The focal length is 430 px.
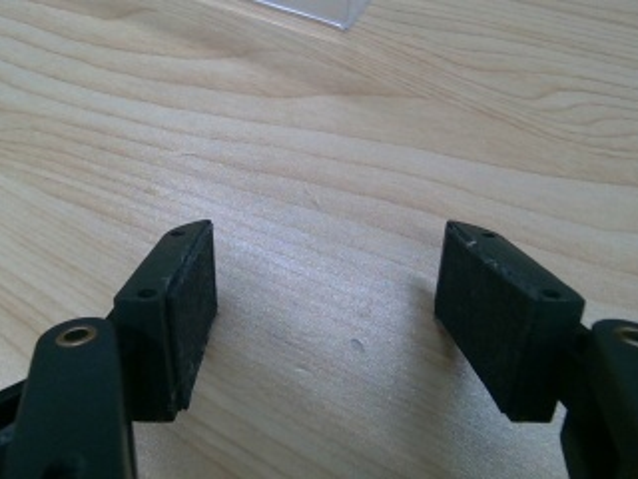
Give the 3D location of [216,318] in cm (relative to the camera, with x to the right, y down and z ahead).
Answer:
(-2.7, 2.0, 11.0)

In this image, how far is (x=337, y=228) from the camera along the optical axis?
0.406 feet

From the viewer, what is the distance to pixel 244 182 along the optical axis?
0.424 ft

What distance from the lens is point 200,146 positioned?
0.134m

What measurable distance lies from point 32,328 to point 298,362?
0.067m

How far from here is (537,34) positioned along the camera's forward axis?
170 millimetres

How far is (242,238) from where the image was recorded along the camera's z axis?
0.395 ft

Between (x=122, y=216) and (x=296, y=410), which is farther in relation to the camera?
(x=122, y=216)

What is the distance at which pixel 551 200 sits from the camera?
0.439 ft

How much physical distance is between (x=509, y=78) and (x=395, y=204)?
7.1 centimetres

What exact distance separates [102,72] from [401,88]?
0.105 m

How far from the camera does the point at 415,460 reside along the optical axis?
97mm

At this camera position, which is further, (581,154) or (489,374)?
(581,154)

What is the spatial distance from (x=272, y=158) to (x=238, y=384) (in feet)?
0.222

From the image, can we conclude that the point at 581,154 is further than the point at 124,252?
Yes

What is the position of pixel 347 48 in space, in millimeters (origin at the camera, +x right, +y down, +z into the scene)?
(10, -70, 160)

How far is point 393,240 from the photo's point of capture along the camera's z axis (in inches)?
4.86
